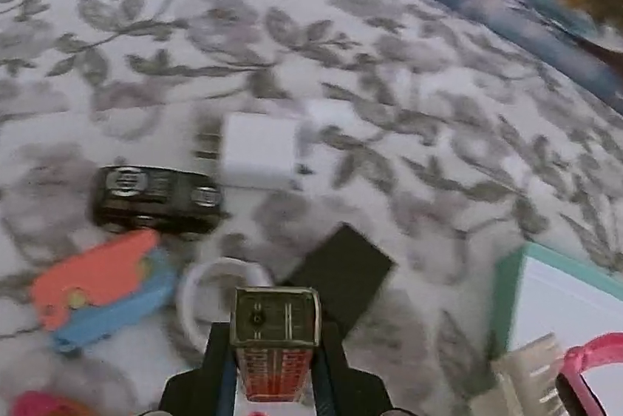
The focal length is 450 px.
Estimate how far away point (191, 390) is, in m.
0.09
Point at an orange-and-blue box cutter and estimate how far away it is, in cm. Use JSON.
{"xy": [101, 293], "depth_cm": 20.5}
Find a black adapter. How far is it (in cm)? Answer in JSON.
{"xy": [345, 274], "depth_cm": 22.2}
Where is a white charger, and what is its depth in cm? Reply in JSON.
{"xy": [260, 152], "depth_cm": 24.9}
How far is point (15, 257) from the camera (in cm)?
22.2
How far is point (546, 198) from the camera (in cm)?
30.4
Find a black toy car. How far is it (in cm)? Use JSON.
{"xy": [157, 197], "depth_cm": 22.6}
